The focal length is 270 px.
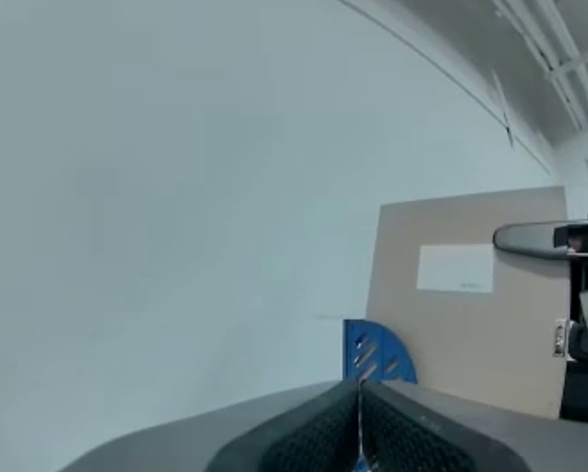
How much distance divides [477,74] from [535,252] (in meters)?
1.74

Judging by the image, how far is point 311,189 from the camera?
0.60 m

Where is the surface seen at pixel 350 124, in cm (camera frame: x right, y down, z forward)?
(14.4, -30.3, 69.5)

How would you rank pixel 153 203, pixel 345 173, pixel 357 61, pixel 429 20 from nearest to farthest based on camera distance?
1. pixel 153 203
2. pixel 345 173
3. pixel 357 61
4. pixel 429 20

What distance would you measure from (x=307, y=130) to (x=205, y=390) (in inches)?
22.92

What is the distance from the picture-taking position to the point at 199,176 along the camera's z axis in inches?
19.89

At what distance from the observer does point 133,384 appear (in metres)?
0.38

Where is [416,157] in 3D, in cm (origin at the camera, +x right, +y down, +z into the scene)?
(38.7, -26.2, 79.5)

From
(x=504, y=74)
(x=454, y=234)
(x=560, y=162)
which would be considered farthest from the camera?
(x=560, y=162)

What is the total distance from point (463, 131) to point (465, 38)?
1.00 meters

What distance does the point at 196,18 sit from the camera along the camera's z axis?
1.846 feet

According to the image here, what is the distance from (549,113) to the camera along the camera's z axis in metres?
1.88

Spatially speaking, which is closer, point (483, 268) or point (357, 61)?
point (483, 268)

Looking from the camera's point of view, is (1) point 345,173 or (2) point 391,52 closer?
(1) point 345,173

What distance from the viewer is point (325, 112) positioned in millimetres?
667

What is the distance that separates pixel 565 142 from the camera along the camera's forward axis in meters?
1.75

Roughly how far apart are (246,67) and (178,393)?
68.2 cm

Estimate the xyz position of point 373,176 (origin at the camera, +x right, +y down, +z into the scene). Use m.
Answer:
(0.209, -0.161, 0.692)

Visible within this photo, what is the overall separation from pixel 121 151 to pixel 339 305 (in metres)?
0.52

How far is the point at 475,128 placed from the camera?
1060 millimetres

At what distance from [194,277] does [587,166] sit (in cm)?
308.3

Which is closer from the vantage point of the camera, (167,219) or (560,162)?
(167,219)

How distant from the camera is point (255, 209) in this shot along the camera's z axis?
0.54m
